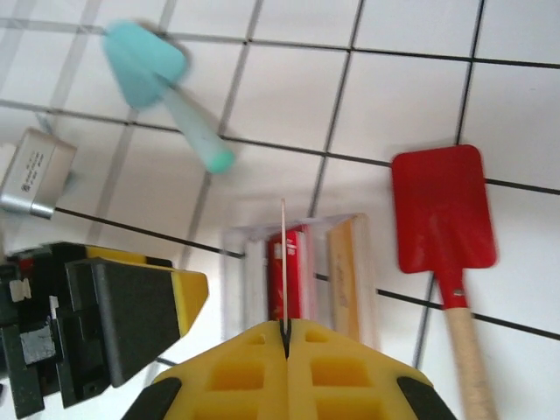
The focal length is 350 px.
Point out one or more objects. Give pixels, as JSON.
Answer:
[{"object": "thin held card", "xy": [283, 254]}]

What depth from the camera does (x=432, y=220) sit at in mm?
254

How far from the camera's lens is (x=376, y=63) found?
0.298 meters

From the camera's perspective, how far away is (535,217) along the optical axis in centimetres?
24.7

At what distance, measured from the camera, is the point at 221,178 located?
0.308m

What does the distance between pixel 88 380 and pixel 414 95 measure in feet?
0.967

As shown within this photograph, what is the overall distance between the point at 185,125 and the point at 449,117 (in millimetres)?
221

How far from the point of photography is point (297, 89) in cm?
30.9

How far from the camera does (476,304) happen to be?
0.245 m

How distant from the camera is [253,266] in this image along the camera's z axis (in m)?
0.229

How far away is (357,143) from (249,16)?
0.171 m

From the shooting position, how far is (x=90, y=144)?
348 mm

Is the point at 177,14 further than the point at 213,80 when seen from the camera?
Yes

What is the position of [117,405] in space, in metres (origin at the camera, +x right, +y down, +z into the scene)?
(-0.136, 0.162, 0.288)

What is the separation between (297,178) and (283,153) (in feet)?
0.089

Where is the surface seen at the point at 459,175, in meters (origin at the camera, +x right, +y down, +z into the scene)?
(0.131, -0.028, 0.250)

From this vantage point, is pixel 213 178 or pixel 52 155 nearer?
pixel 52 155

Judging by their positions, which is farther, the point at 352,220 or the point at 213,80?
the point at 213,80
